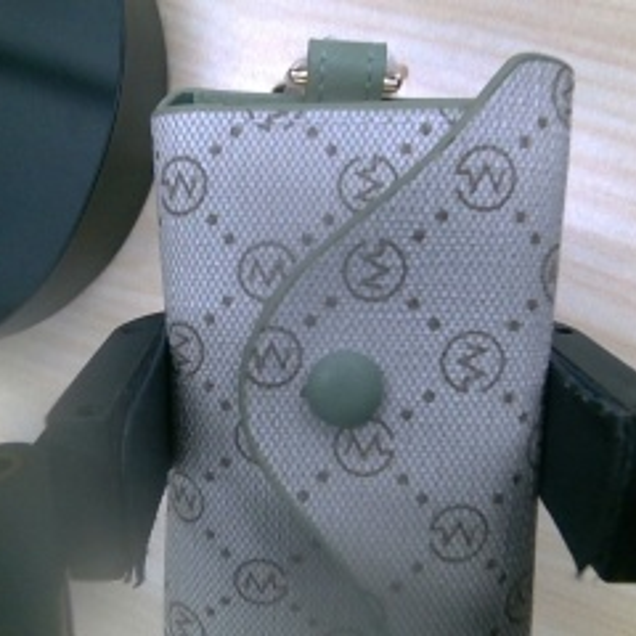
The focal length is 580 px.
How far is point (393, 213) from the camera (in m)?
0.07
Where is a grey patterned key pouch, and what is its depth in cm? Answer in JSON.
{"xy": [361, 208], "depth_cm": 7.4}
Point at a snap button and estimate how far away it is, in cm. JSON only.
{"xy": [345, 374], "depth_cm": 7.6}
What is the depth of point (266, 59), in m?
0.15
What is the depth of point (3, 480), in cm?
6.3
